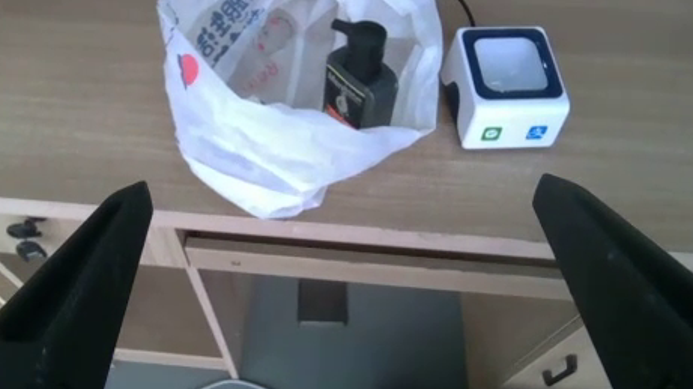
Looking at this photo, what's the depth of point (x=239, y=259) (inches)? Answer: That's 21.4 inches.
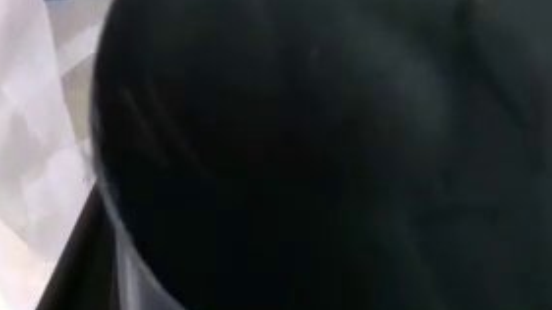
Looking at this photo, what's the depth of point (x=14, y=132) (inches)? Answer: That's 7.8 inches.
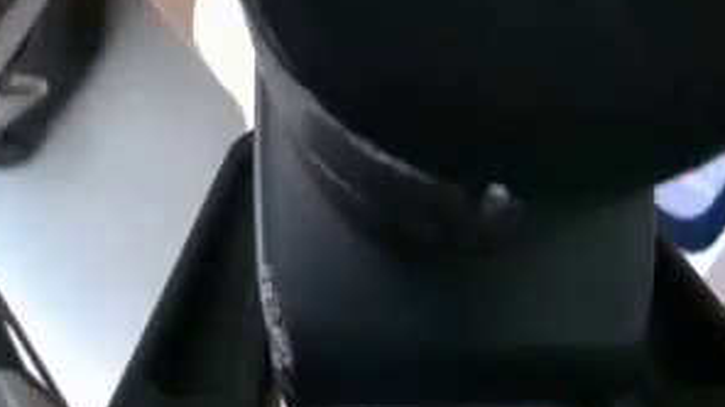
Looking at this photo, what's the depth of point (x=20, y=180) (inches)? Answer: That's 81.6 inches.
